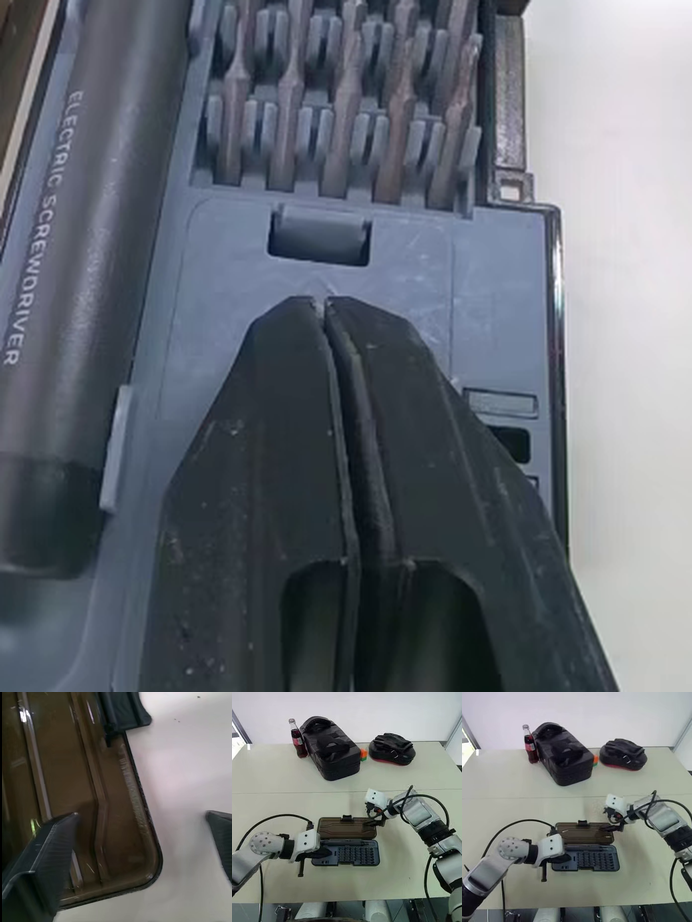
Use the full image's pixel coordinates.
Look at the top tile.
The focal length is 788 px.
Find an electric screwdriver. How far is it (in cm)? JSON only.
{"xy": [86, 241], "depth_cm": 9.9}
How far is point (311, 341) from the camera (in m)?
0.084
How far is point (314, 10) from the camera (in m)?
0.125
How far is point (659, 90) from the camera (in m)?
0.137
